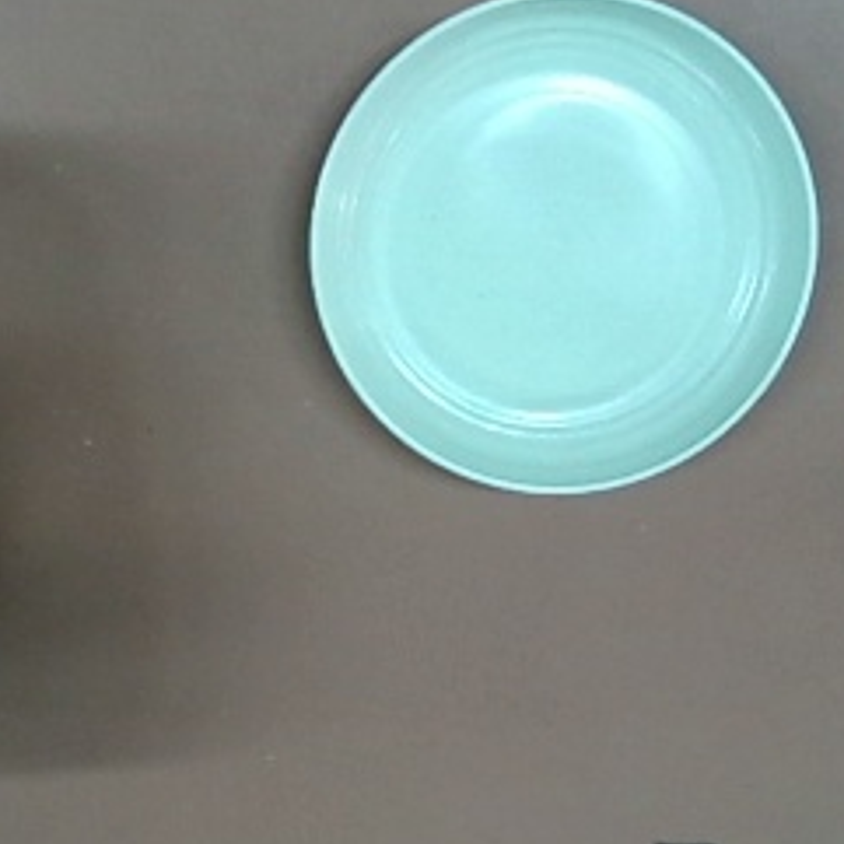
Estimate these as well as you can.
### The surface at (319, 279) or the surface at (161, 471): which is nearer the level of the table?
the surface at (161, 471)

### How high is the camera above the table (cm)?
55.3 cm

